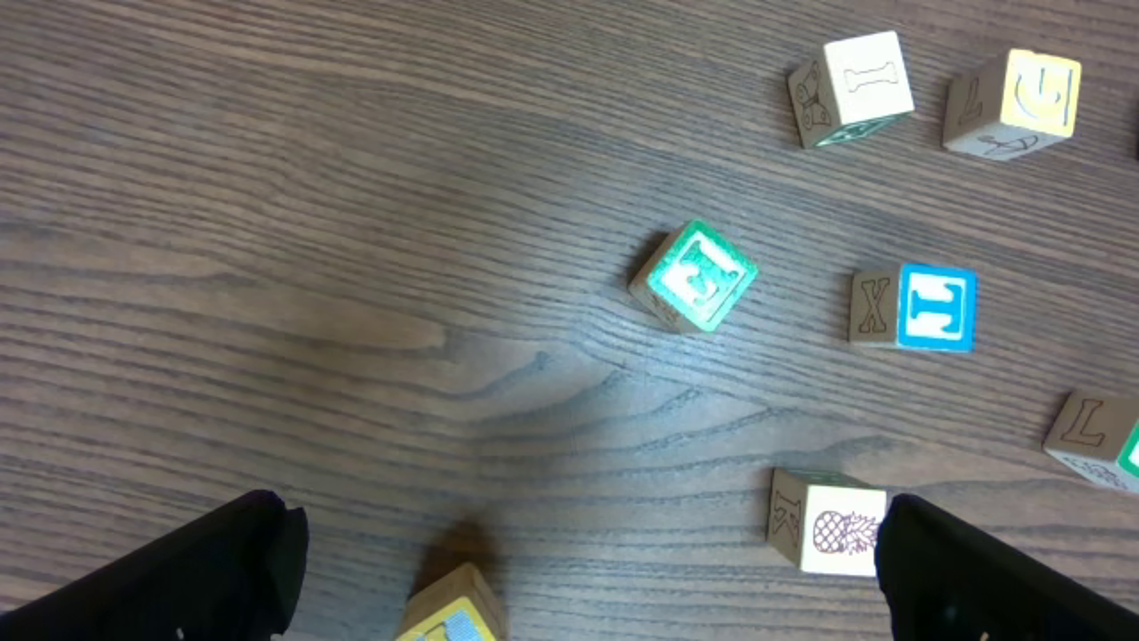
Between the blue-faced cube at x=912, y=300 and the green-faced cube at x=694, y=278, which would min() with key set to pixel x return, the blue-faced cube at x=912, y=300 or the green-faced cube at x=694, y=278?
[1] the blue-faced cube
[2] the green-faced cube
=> 2
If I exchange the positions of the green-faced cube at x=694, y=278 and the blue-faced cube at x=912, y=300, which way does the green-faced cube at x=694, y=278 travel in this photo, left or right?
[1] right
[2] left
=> 1
